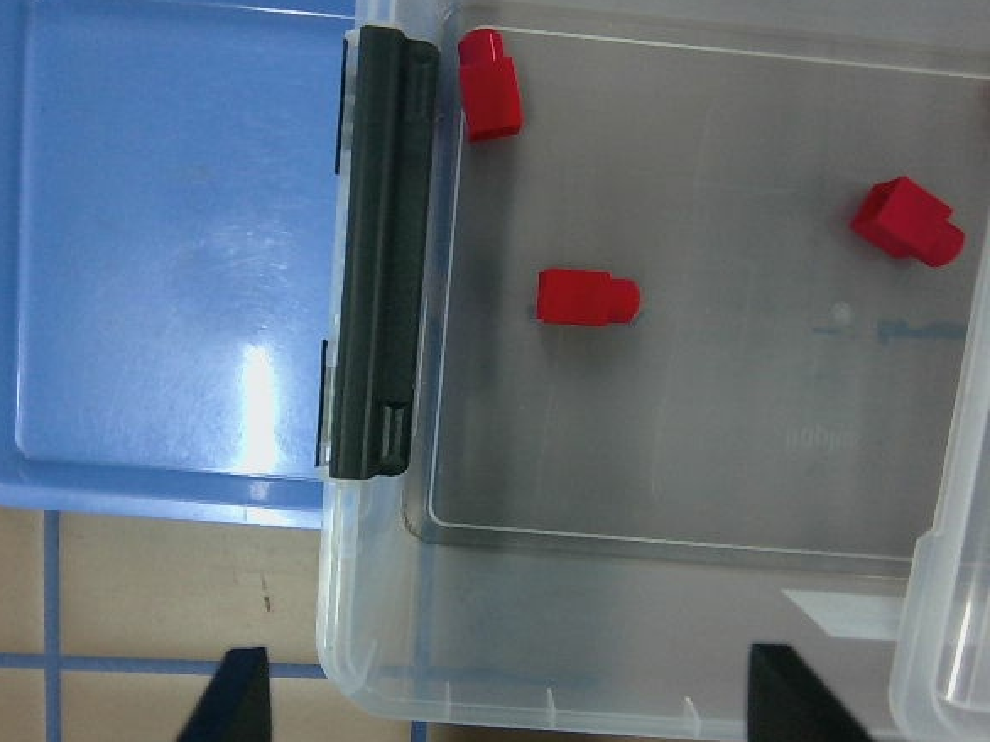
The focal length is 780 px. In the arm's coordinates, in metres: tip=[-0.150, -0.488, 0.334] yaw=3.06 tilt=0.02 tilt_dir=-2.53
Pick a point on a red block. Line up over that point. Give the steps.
Red block: at (901, 217)
Where the gripper would land: (466, 413)
Gap right in the image ≈ 0.259 m
Gap up in the image ≈ 0.119 m
Image right, in the arm's axes = (cos(yaw), sin(yaw)) = (cos(3.06), sin(3.06)) = (-0.997, 0.082)
Image up, in the arm's axes = (-sin(yaw), cos(yaw)) = (-0.082, -0.997)
Move = gap right * image right + gap up * image up = 0.259 * (-0.997, 0.082) + 0.119 * (-0.082, -0.997) = (-0.268, -0.097) m
Goal = tip + move = (-0.150, -0.488) + (-0.268, -0.097) = (-0.418, -0.585) m
Distance to move = sqrt((-0.268)^2 + (-0.097)^2) = 0.285 m
Lined up before moving (within 0.02 m)? 0.285 >= 0.02, so no
